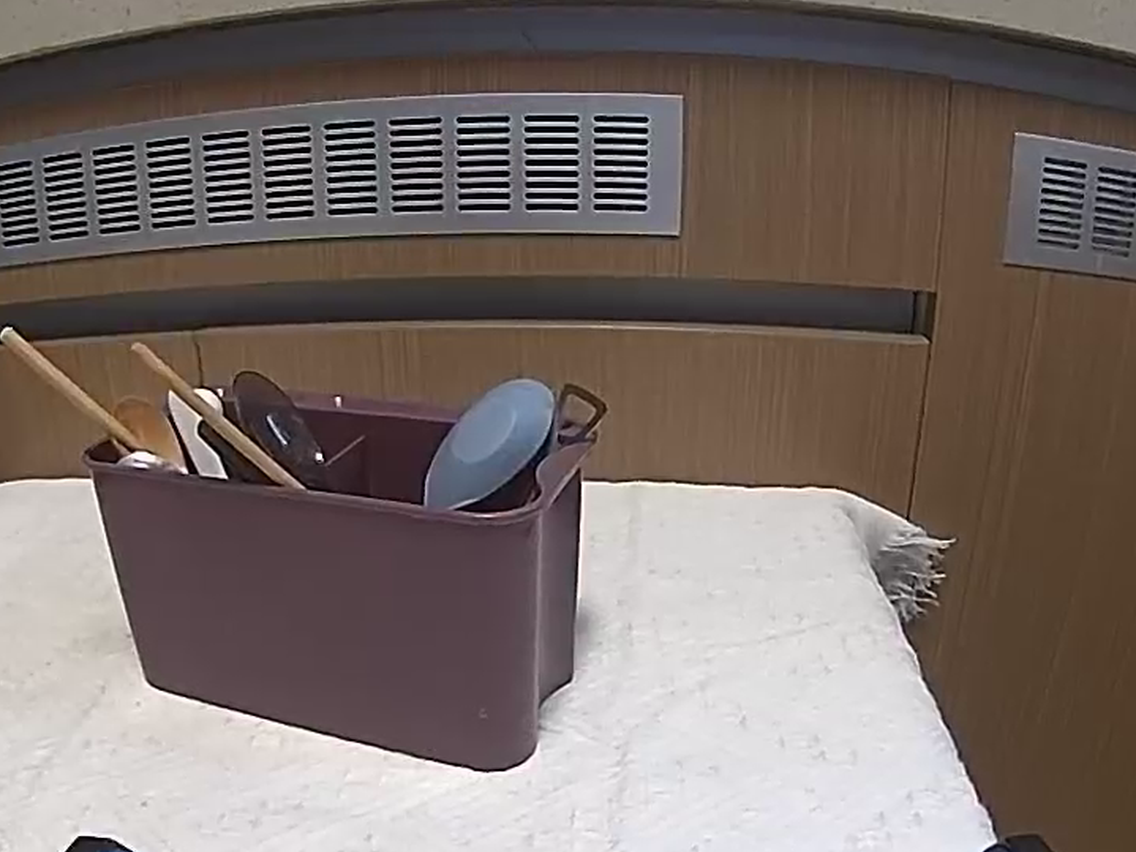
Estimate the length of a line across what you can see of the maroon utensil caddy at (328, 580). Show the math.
Physical size ≈ 13.4 cm
Edge pixels: (312, 730), (349, 397)
Size in the image = √((349 - 312)² + (730 - 397)²) = 335 px
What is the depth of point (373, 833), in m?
0.317
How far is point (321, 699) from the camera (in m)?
0.358
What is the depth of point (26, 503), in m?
0.549
